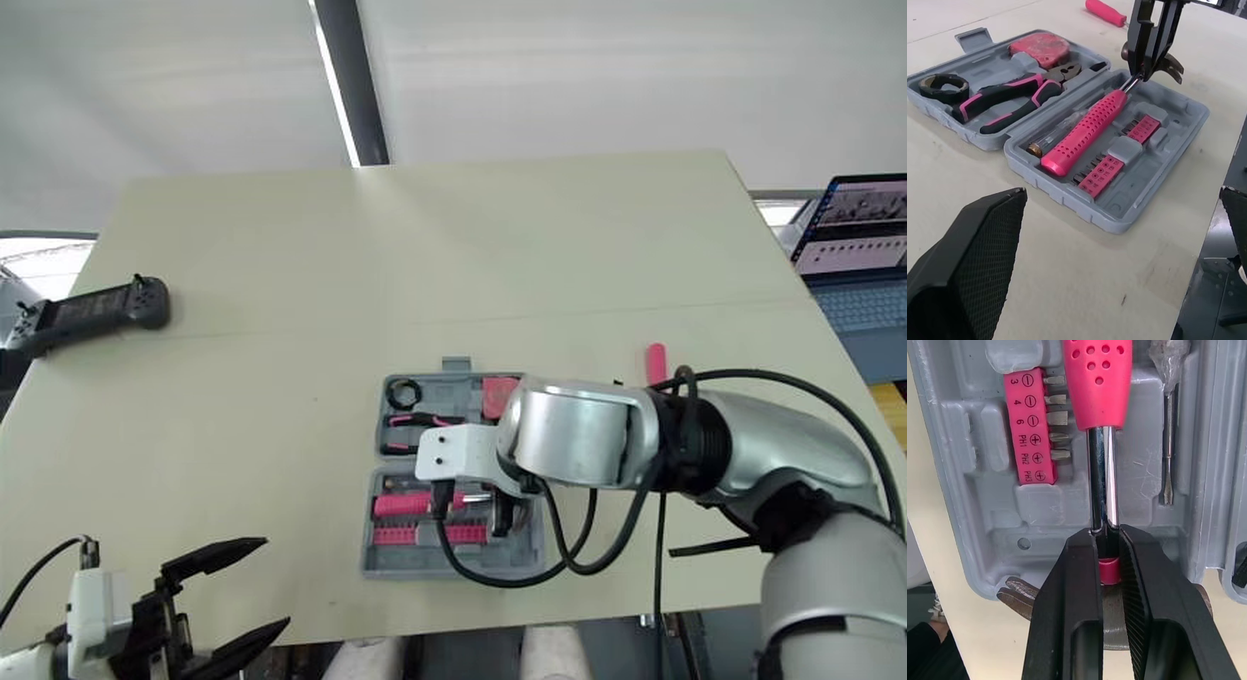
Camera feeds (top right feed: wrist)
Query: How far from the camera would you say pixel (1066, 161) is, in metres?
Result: In camera coordinates, pixel (1066, 161) has a depth of 0.221 m.
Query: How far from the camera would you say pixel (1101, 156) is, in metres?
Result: In camera coordinates, pixel (1101, 156) has a depth of 0.241 m.
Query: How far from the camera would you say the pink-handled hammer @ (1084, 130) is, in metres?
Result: In camera coordinates, the pink-handled hammer @ (1084, 130) has a depth of 0.243 m.
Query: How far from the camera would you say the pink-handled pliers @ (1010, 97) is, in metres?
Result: In camera coordinates, the pink-handled pliers @ (1010, 97) has a depth of 0.289 m.
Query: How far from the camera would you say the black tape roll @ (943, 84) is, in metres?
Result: In camera coordinates, the black tape roll @ (943, 84) has a depth of 0.288 m.
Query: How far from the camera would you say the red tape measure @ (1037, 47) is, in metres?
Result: In camera coordinates, the red tape measure @ (1037, 47) has a depth of 0.346 m.
